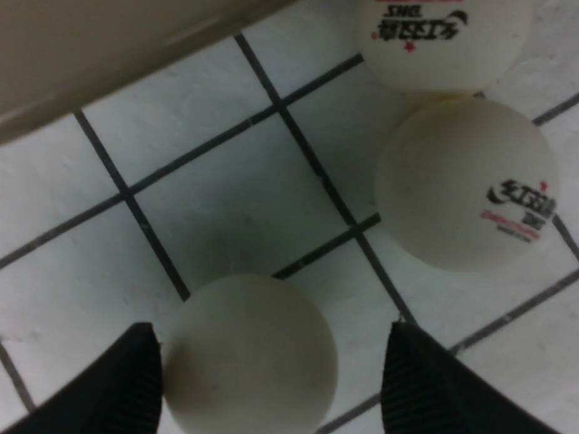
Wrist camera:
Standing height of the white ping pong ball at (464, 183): 3.8 cm
